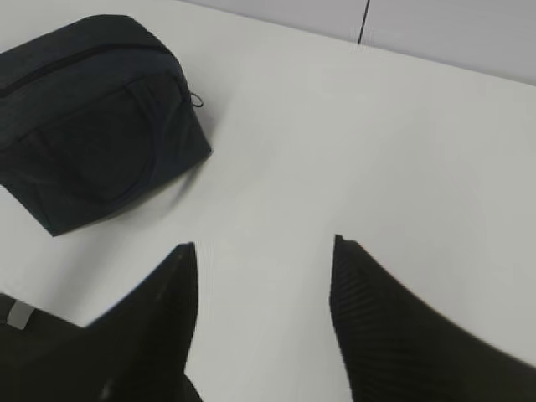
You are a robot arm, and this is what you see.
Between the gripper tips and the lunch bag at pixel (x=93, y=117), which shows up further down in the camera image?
The gripper tips

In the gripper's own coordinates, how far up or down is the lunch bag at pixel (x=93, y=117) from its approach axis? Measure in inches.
Down 1.4 in

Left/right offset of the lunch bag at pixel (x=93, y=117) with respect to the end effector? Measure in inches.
Left 6.5 in

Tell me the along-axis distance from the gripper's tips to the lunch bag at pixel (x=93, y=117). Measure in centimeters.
About 30.5 cm

